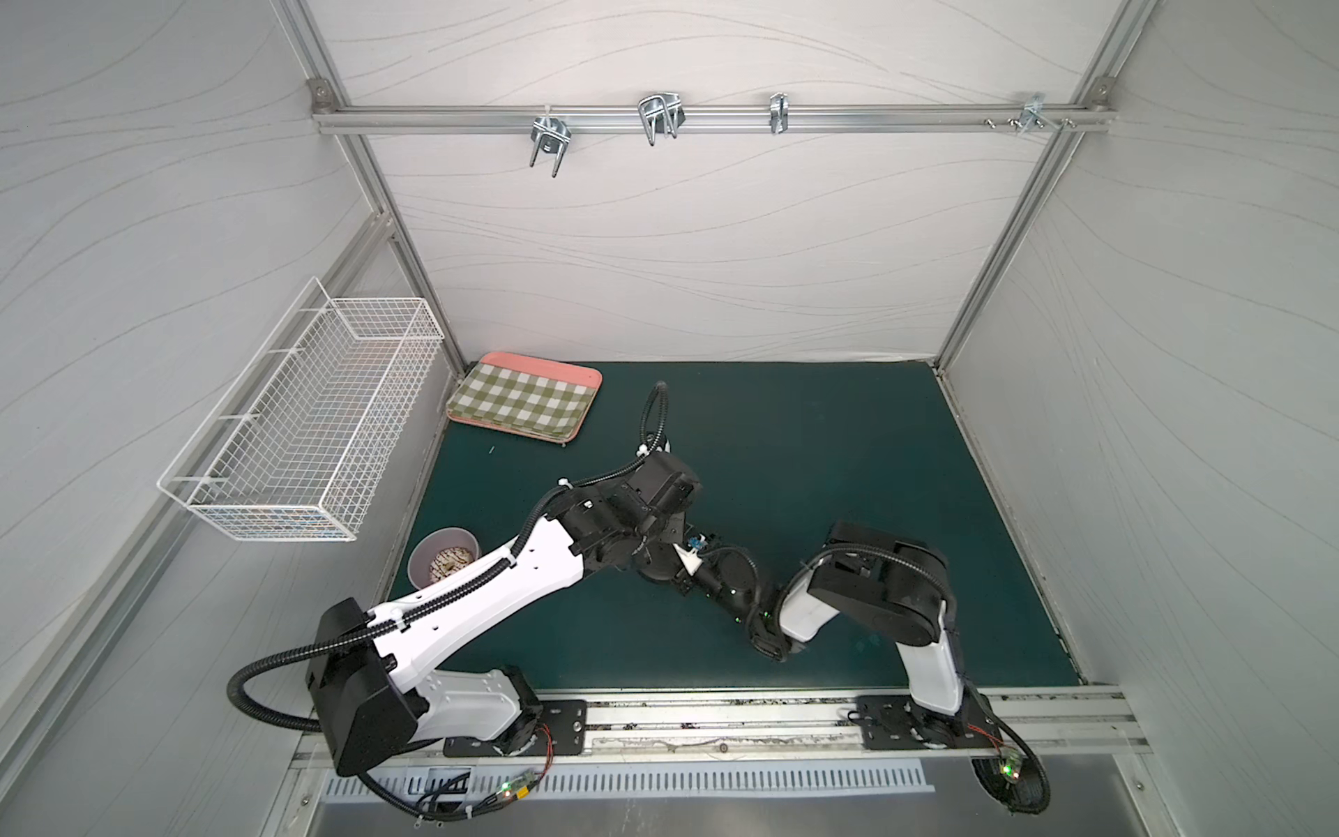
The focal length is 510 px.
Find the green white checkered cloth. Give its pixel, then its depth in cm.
(508, 399), 116.2 cm
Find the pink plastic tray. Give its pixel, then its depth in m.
(524, 365), 1.232 m
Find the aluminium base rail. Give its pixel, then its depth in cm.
(621, 727), 76.8 cm
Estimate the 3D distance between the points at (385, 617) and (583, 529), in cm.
18.3
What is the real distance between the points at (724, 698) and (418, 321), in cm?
73.4
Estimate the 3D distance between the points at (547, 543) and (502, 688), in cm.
26.6
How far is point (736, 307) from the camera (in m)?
1.17
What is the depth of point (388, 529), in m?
0.98
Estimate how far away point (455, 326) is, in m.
1.18
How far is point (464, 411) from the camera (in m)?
1.13
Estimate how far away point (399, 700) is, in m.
0.41
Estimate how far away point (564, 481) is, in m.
0.58
